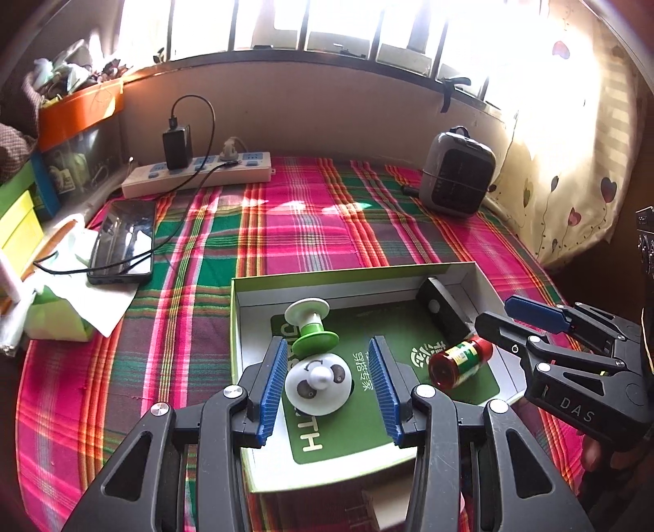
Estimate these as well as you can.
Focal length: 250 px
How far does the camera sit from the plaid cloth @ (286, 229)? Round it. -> Close to 27 cm.
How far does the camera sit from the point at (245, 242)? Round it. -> Close to 25 cm.
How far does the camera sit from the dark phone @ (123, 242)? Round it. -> Close to 21 cm.
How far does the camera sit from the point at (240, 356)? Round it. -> Close to 17 cm.
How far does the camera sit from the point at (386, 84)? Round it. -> Close to 38 cm.
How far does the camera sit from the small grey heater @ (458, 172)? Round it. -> Close to 32 cm.
